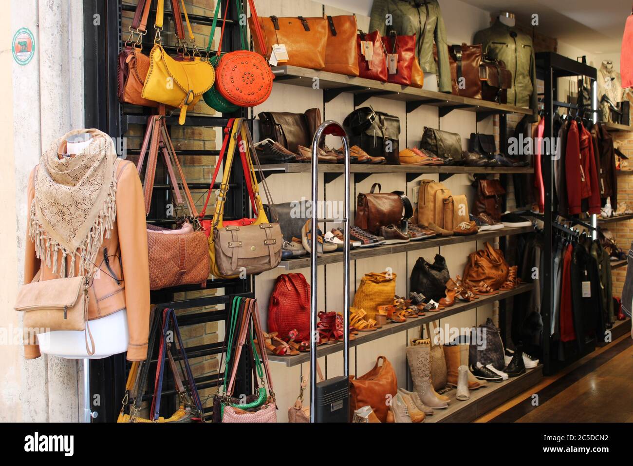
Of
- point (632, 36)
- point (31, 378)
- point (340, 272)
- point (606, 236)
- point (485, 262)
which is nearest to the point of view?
point (632, 36)

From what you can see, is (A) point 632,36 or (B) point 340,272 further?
(B) point 340,272

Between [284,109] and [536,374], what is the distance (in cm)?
332

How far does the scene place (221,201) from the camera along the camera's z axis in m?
2.98

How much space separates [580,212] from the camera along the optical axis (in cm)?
609

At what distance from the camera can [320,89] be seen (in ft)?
14.1

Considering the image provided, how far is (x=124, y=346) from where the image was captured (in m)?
2.46

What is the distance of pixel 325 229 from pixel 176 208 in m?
1.06

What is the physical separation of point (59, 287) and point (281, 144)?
1667mm

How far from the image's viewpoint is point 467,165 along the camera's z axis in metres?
5.20

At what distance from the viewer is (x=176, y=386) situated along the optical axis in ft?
10.0

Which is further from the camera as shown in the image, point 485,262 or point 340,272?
point 485,262

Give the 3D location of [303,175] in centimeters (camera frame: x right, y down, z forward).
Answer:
(-8, -35, 415)

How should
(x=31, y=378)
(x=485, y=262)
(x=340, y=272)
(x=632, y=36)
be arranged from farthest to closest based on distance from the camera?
(x=485, y=262) > (x=340, y=272) > (x=31, y=378) > (x=632, y=36)

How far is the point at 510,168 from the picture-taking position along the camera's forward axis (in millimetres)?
5668

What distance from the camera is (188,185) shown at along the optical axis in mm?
3092

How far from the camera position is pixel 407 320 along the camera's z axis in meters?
4.47

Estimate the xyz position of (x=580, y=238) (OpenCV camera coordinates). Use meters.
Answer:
(2.51, 0.05, 6.45)

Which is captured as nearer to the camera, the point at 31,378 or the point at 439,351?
the point at 31,378

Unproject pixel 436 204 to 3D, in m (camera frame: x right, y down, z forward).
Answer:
(0.88, -0.21, 4.98)

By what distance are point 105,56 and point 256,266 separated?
3.61 ft

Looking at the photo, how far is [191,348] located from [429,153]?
2470 mm
